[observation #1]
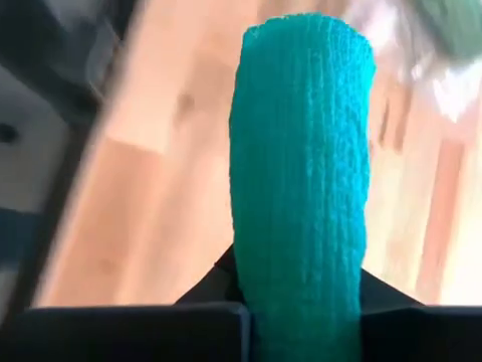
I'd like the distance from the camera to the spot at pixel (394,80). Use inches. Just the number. 12.8
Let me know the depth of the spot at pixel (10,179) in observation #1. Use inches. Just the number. 9.4
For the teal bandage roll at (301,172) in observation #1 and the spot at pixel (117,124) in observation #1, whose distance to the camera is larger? spot at pixel (117,124) in observation #1
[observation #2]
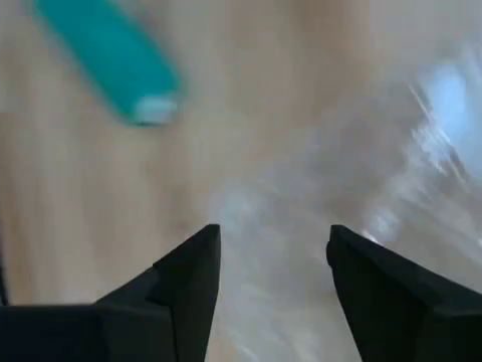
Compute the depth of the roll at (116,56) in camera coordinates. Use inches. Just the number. 7.3
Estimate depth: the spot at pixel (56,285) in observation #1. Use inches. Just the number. 9.4
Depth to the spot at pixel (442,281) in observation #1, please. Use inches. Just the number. 12.4
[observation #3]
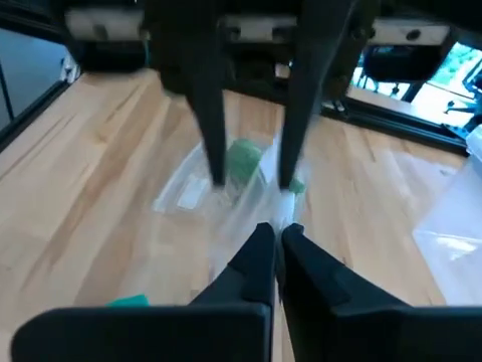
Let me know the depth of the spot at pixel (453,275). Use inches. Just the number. 14.8
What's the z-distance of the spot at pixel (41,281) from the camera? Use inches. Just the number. 10.4
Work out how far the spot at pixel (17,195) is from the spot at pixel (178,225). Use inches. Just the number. 6.2
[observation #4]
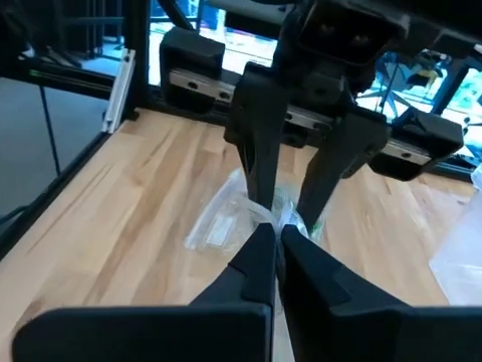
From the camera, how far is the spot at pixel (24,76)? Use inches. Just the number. 24.7
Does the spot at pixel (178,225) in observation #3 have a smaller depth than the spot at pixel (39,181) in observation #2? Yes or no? No
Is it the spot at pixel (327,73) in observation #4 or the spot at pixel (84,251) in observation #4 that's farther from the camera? spot at pixel (84,251) in observation #4
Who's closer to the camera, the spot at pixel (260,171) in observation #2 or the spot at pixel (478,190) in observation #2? spot at pixel (478,190) in observation #2
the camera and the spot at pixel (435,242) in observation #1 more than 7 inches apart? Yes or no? Yes
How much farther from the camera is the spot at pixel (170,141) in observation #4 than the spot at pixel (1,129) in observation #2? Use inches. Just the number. 10.2
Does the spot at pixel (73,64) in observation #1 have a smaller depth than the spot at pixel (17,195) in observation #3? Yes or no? Yes
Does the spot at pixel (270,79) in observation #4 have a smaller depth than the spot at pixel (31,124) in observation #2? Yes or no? Yes
